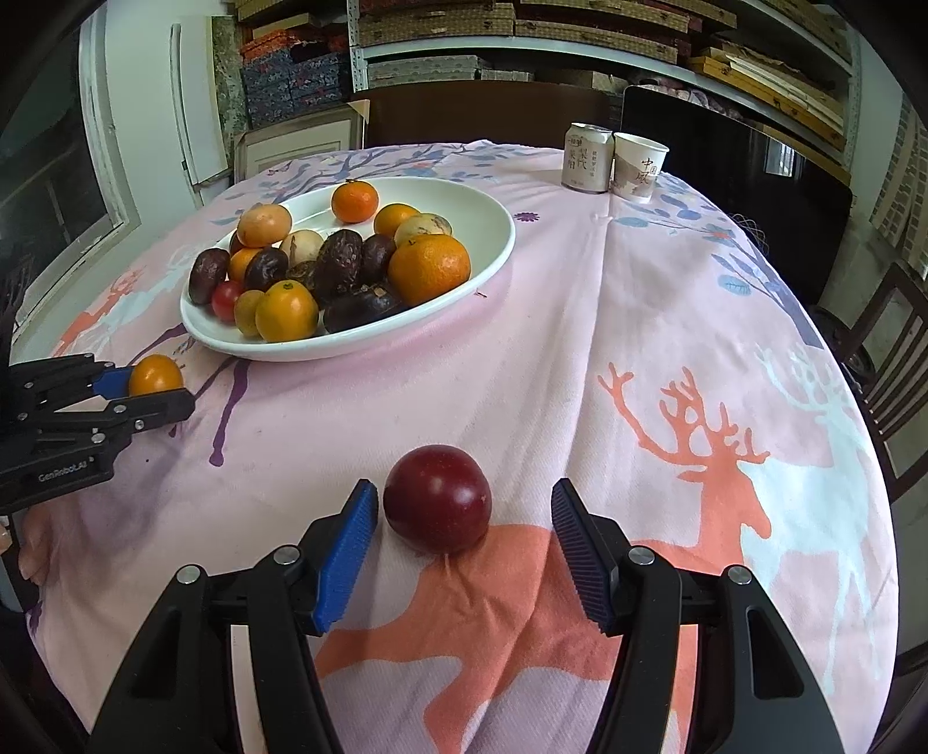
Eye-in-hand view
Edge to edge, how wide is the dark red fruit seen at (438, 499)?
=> 1.5 inches.
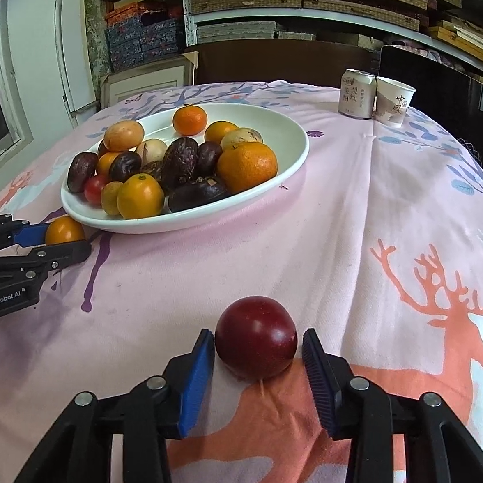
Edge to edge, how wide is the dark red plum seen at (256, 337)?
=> 1.5 inches.
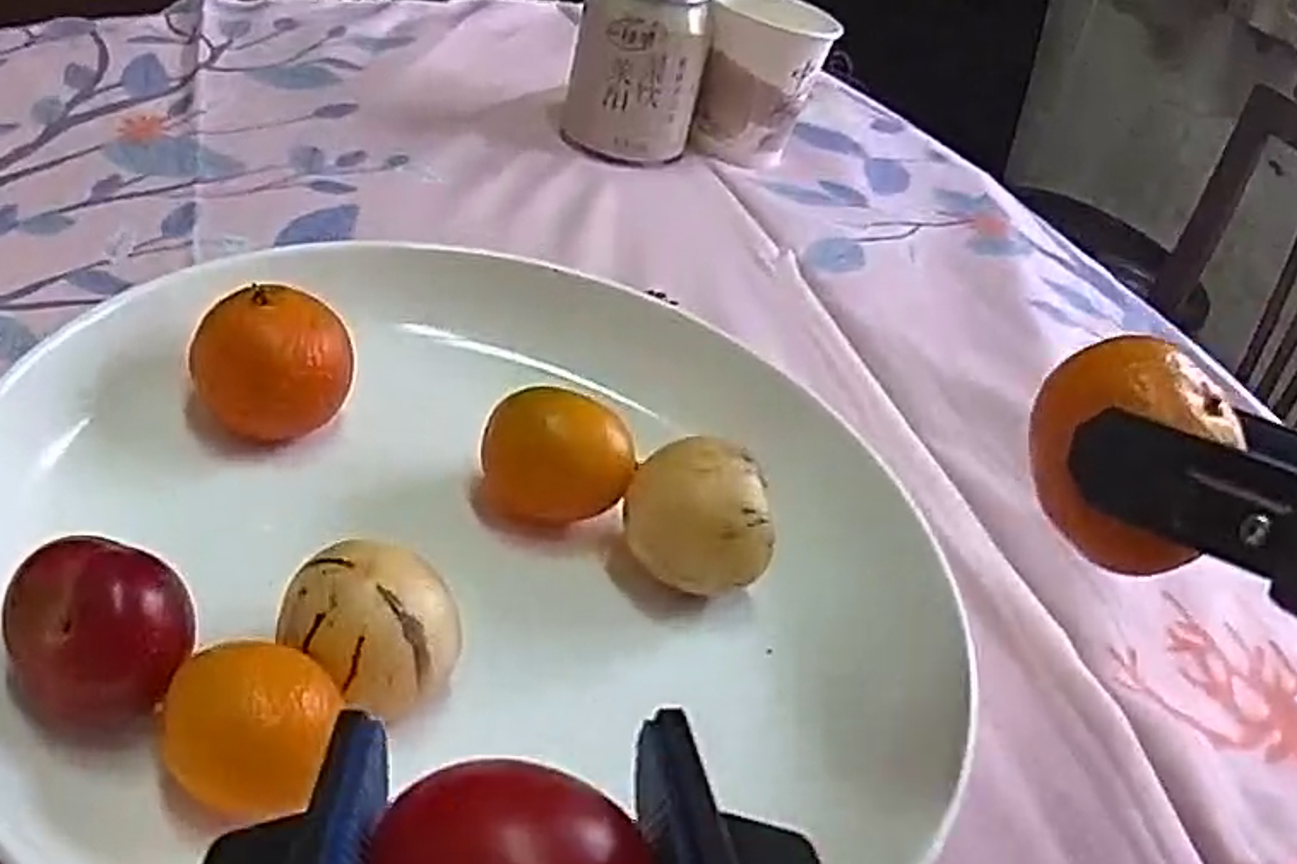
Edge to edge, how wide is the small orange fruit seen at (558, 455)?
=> 1.6 inches.
